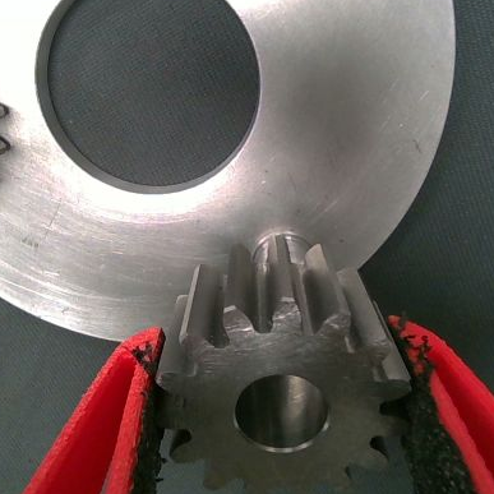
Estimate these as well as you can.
Guess how far the round steel plate is from the lens.
Approximately 11.2 centimetres.
How wide does the hand have to open to take the smaller gear?
Maybe 3.8 centimetres.
So how far is the round steel plate from the smaller gear?
Just about 6.4 centimetres.
Estimate depth: the smaller gear.
8.5 centimetres from the camera.
